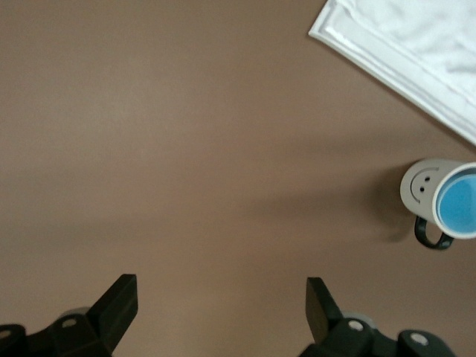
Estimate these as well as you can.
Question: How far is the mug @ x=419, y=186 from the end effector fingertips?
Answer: Approx. 393 mm.

